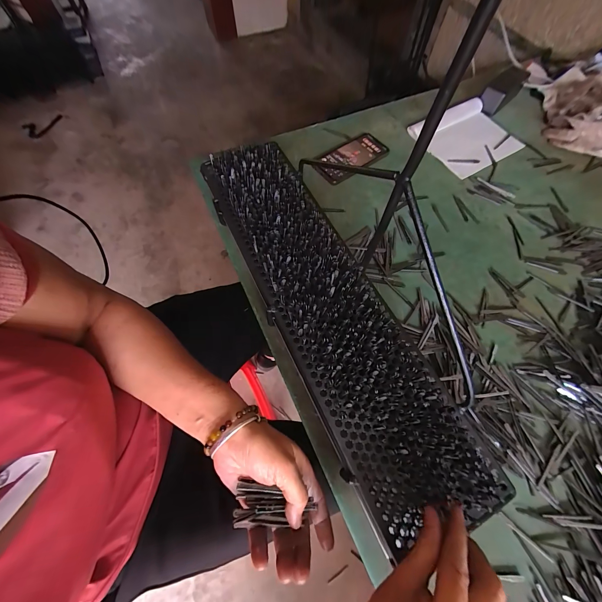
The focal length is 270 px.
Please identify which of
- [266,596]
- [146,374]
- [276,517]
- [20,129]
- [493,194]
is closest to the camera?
[276,517]

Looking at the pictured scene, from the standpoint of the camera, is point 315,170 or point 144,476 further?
point 315,170

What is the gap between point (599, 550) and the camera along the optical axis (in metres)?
0.303

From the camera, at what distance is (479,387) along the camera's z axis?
387 mm

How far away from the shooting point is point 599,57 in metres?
0.641

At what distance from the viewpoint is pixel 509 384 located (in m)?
0.383

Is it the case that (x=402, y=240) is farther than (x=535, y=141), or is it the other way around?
(x=535, y=141)

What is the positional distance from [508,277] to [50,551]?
0.634 meters

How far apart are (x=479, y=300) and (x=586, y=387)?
0.171 m

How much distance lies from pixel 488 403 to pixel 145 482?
1.431 ft

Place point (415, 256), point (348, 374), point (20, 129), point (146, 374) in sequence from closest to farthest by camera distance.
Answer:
point (146, 374) → point (348, 374) → point (415, 256) → point (20, 129)

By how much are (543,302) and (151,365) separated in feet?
1.917

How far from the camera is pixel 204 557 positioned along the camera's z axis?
0.352 meters

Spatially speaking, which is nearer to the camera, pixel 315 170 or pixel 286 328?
pixel 286 328

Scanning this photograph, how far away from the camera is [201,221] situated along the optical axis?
1.306m

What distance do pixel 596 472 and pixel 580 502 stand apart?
4.2cm

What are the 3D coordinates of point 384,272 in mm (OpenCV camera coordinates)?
(144, -49, 460)

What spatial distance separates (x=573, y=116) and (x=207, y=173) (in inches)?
32.05

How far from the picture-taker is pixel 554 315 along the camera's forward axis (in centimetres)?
43.4

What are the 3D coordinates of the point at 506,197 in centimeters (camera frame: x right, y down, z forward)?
(41.2, -20.9, 54.0)

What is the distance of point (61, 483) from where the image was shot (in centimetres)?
19.4

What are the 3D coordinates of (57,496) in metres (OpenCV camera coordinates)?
(-0.172, 0.138, 0.190)

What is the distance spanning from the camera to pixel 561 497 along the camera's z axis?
13.09 inches
